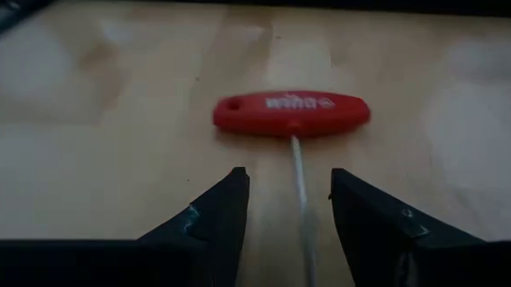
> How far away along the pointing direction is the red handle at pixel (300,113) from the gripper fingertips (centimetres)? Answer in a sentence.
Depth-wise, along the approach, the red handle at pixel (300,113) lies in front of the fingers by 3.7 centimetres.
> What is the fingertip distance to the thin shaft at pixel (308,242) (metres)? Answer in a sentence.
From the fingertips, the distance to the thin shaft at pixel (308,242) comes to 0.025 metres.
